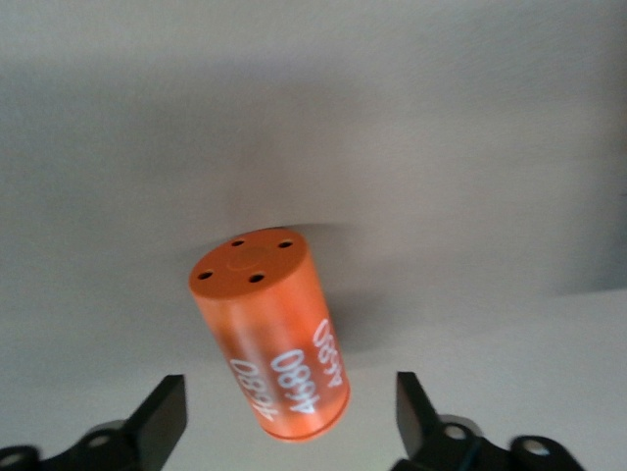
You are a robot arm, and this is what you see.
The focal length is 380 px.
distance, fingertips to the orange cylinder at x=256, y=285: 2.4 inches.
